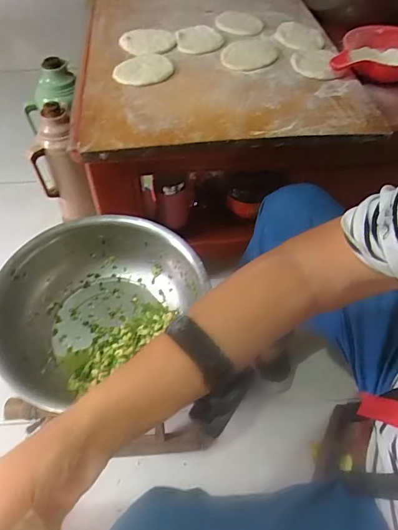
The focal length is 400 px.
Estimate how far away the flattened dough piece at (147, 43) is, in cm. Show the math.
Opposite edges: (118, 43), (176, 40)
Real size ≈ 11.8 cm
Apparent size = sqrt((176 - 118)^2 + (43 - 40)^2) = 58 px
Depth = focal length * real size / apparent size = 400 * 11.8 / 58 = 81.4 cm
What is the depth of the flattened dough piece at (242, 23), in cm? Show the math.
Opposite edges: (214, 19), (263, 28)
Real size ≈ 10.8 cm
Apparent size = sqrt((263 - 214)^2 + (28 - 19)^2) = 50 px
Depth = focal length * real size / apparent size = 400 * 10.8 / 50 = 86.4 cm
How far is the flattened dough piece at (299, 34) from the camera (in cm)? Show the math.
Opposite edges: (276, 29), (324, 46)
Real size ≈ 11.0 cm
Apparent size = sqrt((324 - 276)^2 + (46 - 29)^2) = 51 px
Depth = focal length * real size / apparent size = 400 * 11.0 / 51 = 86.3 cm
